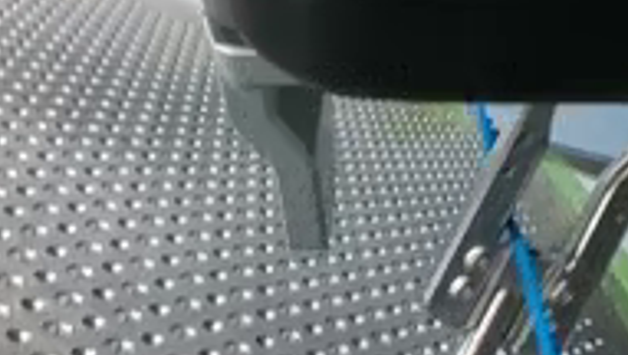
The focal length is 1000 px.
Q1. How far does the camera sit from point (x=623, y=225) (m)? Answer in JSON.
A1. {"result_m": 0.195}

Q2. Is it more than 0.082 m from the camera to point (x=461, y=271)? Answer in JSON.
A2. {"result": true}

Q3. Tell me the distance from the viewpoint to point (x=70, y=73). (Unit: m) Answer in JSON.
A3. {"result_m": 0.558}

Q4. Point (x=41, y=290) or point (x=570, y=284), farther from camera? Answer in JSON.
A4. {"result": "point (x=41, y=290)"}

Q5. Quick one: point (x=228, y=172) nearer the lens than point (x=208, y=350)? Answer in JSON.
A5. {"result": false}

Q6. how far apart point (x=570, y=284) and point (x=70, y=73)
(Unit: m) Answer in JSON.
A6. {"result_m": 0.411}

Q7. For the log: distance between point (x=41, y=290) and point (x=228, y=172) (m)? Answer in JSON.
A7. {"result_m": 0.174}

